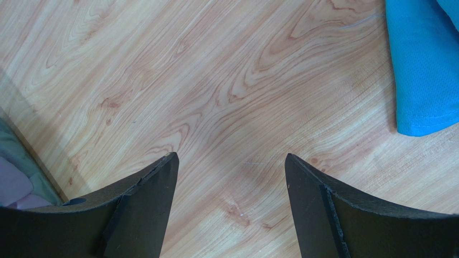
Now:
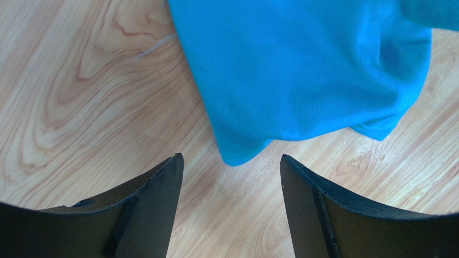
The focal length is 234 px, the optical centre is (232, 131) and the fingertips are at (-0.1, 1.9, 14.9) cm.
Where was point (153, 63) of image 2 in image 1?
[348, 31]
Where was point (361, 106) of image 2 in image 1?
out of view
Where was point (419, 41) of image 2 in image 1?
out of view
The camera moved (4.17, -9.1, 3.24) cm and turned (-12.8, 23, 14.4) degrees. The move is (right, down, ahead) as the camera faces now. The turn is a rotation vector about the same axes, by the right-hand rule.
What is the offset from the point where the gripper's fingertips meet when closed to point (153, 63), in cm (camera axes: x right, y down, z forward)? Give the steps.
Same point in image 1: (348, 31)
Lens distortion: small
Without the rotation = (348, 31) rotated by (12.8, -23, -14.4) degrees = (219, -41)
Parallax in y = -41 - 63 = -104 px
Pixels from centre = -41 - 131 = -172 px
Depth = (focal length · move down - pixels from centre · move ahead) / parallax = (234 · (-9.1) - (-172) · 3.24) / (-104) = (-2129.4 - (-557.28)) / (-104) = -1572.12 / (-104) = 15.1 cm
Right of the camera = (x - centre x) · depth / focal length = (153 - 232) · 15.1 / 234 = -5.1 cm
Down from the camera = (y - centre y) · depth / focal length = (63 - 131) · 15.1 / 234 = -4.4 cm
From the fingertips = (right, down, depth) - fingertips = (-5.1, -4.4, 15.1) - (-0.1, 1.9, 14.9) = (-5.0, -6.3, 0.2) cm
If I closed now, would that point be between the fingertips? no
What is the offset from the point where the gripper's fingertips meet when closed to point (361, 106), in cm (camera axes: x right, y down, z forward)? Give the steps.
Same point in image 1: out of view, so can't triangulate
Estimated depth ≈ 13.8 cm
Right of the camera = (x - centre x) · depth / focal length = (361 - 232) · 13.8 / 234 = 7.6 cm
Down from the camera = (y - centre y) · depth / focal length = (106 - 131) · 13.8 / 234 = -1.5 cm
From the fingertips = (right, down, depth) - fingertips = (7.6, -1.5, 13.8) - (-0.1, 1.9, 14.9) = (7.7, -3.4, -1.1) cm
If I closed now, would that point be between the fingertips? no
